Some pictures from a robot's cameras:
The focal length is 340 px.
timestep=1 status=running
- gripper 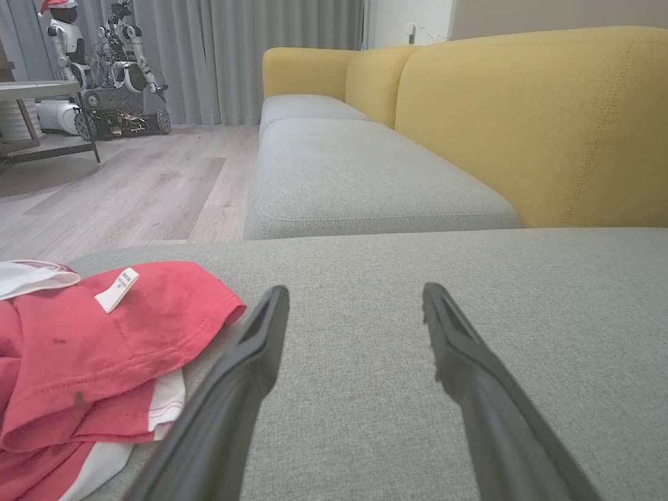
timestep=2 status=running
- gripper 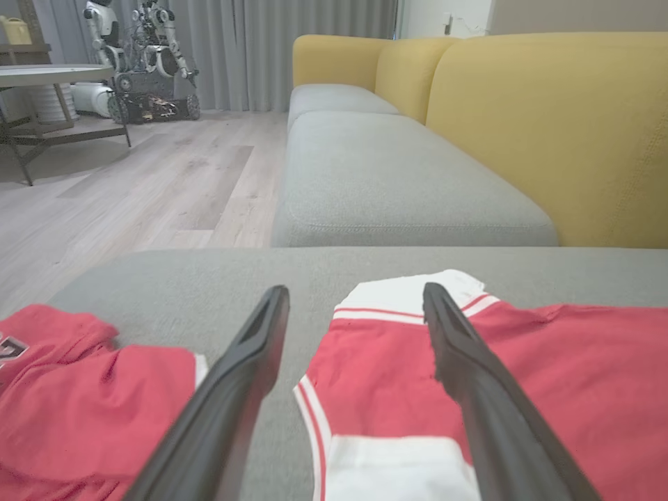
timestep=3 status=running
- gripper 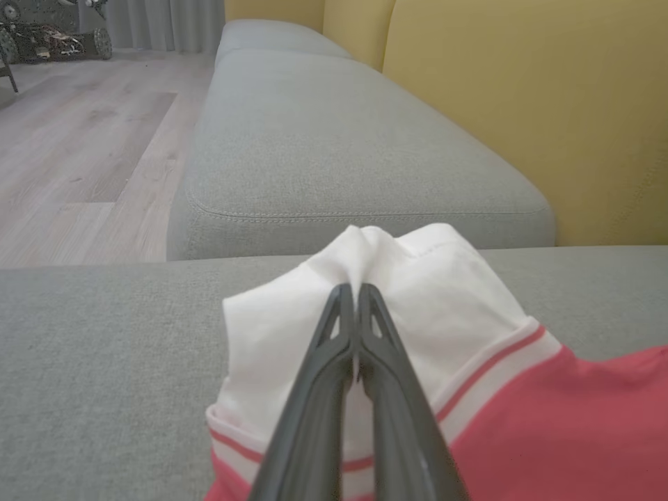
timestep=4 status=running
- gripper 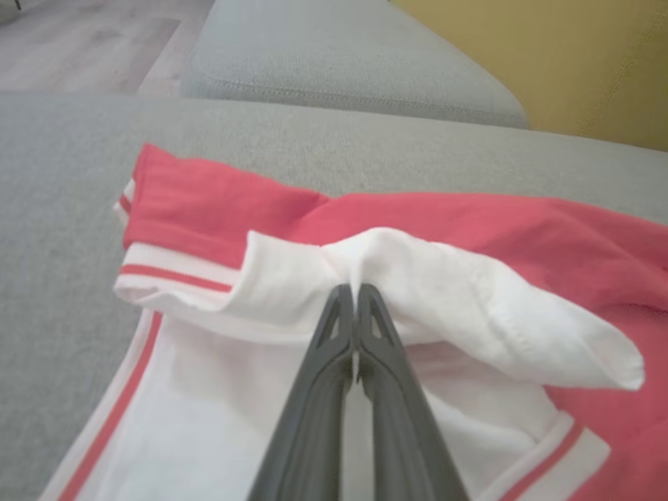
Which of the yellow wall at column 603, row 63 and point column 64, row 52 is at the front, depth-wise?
The yellow wall at column 603, row 63 sits closer.
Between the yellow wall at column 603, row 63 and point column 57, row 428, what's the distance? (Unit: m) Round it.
My estimate is 0.7 metres.
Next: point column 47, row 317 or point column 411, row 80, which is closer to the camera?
Point column 47, row 317 is closer.
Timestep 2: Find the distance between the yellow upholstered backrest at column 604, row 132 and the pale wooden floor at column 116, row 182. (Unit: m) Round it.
Around 1.9 metres, point to point.
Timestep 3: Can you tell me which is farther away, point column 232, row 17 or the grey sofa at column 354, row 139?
It's point column 232, row 17.
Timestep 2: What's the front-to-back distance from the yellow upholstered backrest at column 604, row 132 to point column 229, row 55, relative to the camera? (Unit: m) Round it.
2.7 metres behind.
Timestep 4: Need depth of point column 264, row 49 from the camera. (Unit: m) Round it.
Roughly 0.5 metres from the viewpoint.
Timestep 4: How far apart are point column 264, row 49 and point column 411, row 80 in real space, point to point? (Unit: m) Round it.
They're about 0.2 metres apart.
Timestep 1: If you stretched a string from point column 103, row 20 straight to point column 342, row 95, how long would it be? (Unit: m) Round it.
Somewhere around 2.2 metres.
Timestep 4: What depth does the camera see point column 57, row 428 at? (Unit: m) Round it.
0.1 metres from the camera.
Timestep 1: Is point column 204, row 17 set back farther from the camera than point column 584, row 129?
yes
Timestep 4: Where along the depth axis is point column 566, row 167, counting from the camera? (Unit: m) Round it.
About 0.3 metres from the camera.
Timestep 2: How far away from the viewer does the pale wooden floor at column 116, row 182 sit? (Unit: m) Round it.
About 1.7 metres from the camera.
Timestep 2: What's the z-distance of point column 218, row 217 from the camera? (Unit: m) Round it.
I'd estimate 1.4 metres.
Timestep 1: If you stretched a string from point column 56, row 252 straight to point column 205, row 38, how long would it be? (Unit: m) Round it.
Approximately 2.8 metres.
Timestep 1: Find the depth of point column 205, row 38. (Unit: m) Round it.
Maybe 3.2 metres.
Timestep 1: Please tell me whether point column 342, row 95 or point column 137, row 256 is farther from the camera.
That would be point column 342, row 95.
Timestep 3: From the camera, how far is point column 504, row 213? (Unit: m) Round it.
0.5 metres.
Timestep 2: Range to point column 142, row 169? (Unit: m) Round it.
Roughly 1.9 metres.
